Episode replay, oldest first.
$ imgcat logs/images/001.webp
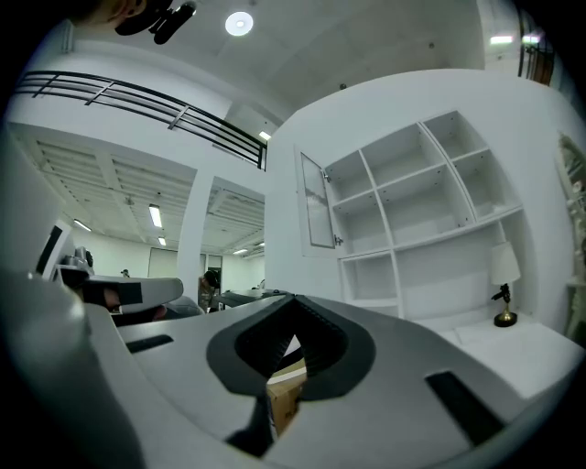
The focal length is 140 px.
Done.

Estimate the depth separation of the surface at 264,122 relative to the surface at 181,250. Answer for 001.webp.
About 10 ft

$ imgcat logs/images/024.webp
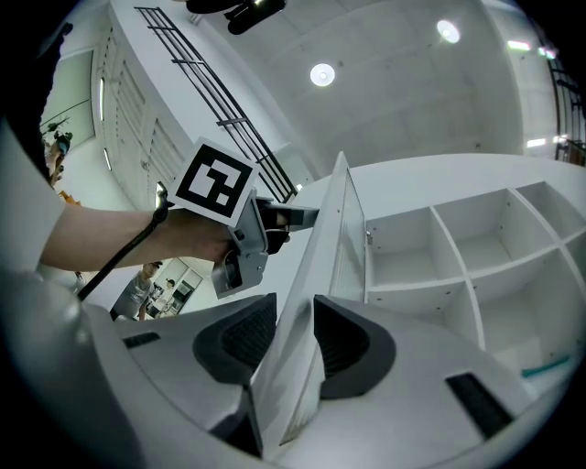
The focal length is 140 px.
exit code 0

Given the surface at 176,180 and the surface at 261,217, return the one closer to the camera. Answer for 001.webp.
The surface at 176,180

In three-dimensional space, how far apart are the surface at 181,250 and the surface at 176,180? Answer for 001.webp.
About 5 ft

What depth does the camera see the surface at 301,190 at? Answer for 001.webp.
About 2 ft

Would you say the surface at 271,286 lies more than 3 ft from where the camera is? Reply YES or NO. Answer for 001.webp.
YES

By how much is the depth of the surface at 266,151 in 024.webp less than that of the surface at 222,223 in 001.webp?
3 ft

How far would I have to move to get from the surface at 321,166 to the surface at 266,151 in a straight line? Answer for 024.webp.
About 7 ft

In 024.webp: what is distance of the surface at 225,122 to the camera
About 5 ft

